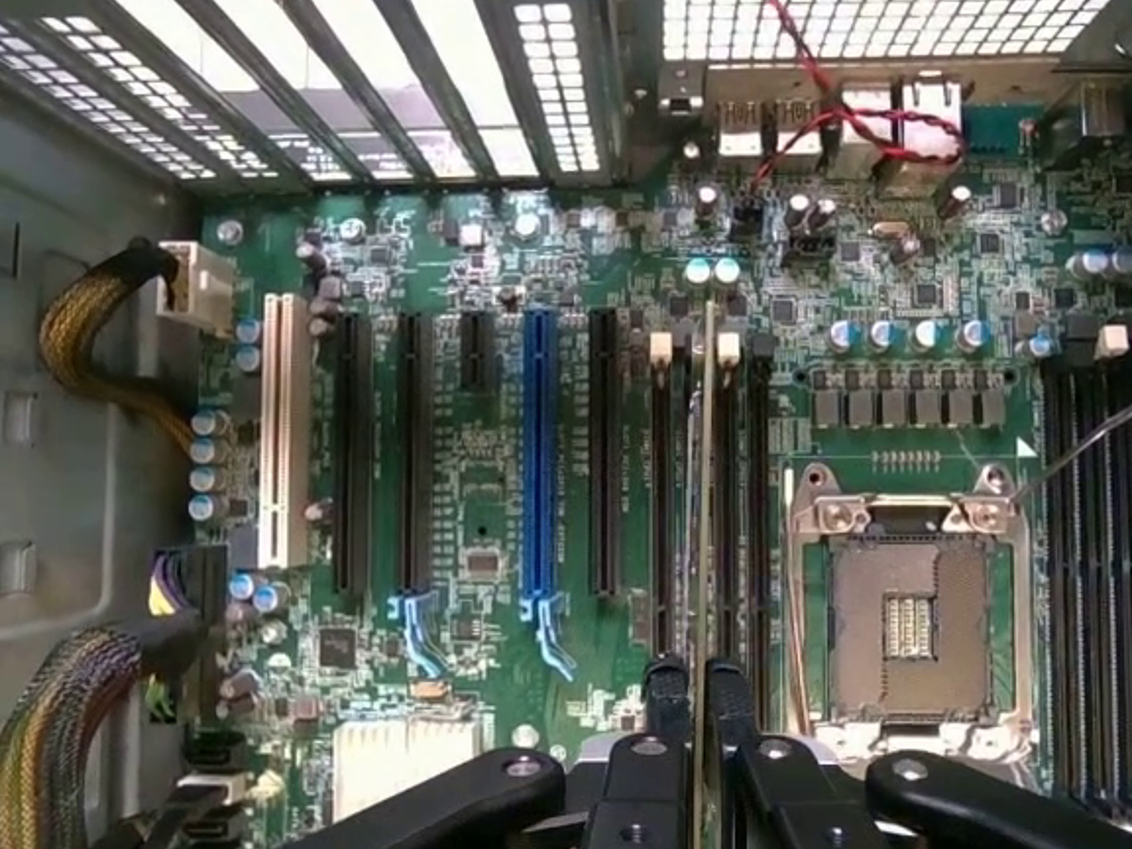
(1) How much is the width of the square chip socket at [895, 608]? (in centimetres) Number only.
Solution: 4.8
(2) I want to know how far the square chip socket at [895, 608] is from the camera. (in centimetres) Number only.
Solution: 24.3
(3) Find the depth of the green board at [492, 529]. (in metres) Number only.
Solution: 0.251
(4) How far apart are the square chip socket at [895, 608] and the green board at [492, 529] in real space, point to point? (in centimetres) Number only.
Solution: 13.0
